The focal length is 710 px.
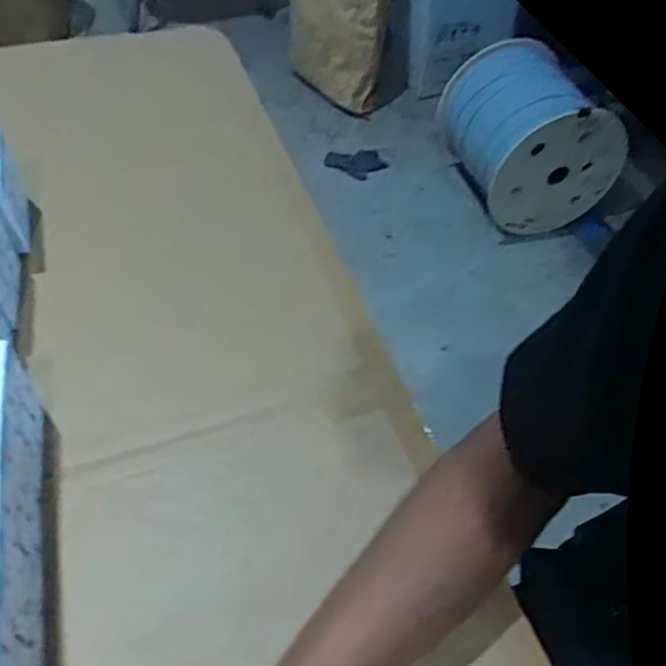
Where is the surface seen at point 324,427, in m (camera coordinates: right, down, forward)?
(-0.007, 0.075, 0.570)

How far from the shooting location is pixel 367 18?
1.95 meters

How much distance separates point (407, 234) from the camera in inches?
68.36

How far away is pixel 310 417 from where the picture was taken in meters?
0.58

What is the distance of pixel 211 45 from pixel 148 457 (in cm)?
55.9

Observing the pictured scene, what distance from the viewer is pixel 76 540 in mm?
517

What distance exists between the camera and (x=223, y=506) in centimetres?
53.2

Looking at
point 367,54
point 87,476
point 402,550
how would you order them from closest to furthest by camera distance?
point 402,550
point 87,476
point 367,54

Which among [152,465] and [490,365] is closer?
[152,465]

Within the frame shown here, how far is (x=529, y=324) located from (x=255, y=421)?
1.24 metres

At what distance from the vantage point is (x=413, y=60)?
213.9 centimetres

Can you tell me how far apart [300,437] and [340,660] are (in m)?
0.19

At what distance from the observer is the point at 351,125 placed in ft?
6.72

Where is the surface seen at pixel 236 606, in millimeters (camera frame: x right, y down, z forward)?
(-67, 190, 494)

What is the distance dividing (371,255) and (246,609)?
1.26m

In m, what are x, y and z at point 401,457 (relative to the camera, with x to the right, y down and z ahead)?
(0.054, 0.098, 0.560)

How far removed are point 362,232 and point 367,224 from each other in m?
0.03

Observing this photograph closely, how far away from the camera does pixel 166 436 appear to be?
0.57 meters

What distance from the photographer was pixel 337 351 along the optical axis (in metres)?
0.60

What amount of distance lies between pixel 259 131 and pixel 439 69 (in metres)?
1.44

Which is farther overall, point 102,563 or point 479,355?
point 479,355

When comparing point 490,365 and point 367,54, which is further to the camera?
point 367,54

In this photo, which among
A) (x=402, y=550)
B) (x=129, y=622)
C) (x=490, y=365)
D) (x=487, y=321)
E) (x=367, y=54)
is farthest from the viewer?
(x=367, y=54)
